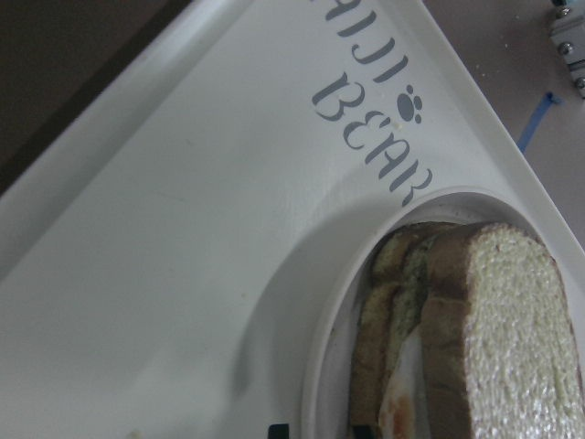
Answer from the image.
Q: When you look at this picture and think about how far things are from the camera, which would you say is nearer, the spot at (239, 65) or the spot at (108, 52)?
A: The spot at (108, 52).
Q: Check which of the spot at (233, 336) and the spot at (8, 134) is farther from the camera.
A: The spot at (233, 336).
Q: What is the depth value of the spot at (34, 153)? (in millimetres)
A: 140 mm.
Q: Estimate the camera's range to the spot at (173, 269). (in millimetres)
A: 162 mm.
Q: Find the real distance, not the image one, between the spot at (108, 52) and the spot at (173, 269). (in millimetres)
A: 82 mm.
